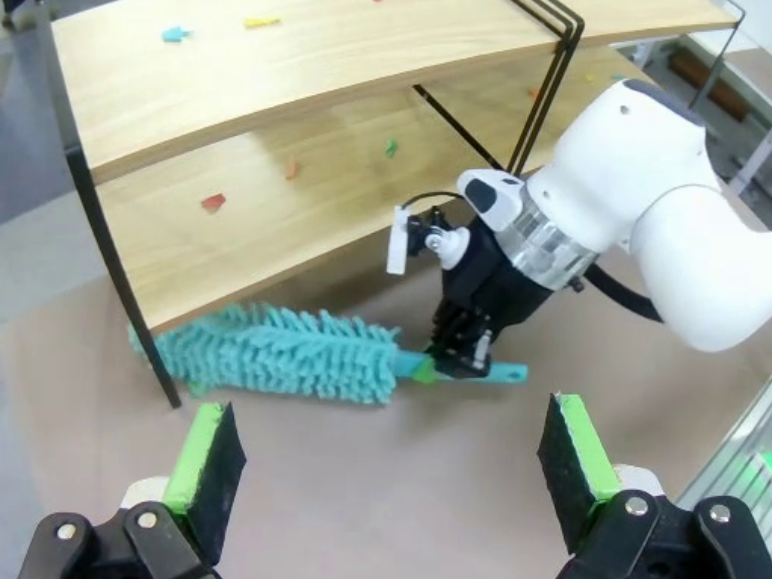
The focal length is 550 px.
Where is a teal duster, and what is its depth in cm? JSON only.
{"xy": [289, 352], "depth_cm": 53.5}
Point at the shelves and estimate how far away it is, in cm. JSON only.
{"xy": [408, 47], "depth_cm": 38.8}
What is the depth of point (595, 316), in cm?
70.3
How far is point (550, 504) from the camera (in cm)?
54.8
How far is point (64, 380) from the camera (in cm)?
53.2
